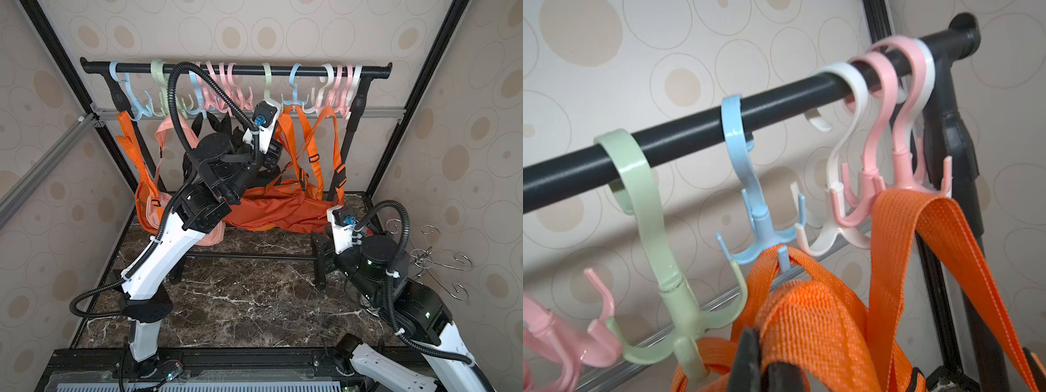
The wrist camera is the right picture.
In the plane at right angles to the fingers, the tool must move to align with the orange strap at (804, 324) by 0.013 metres to the right and 0.008 metres up.
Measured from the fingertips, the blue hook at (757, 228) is 0.097 metres away.
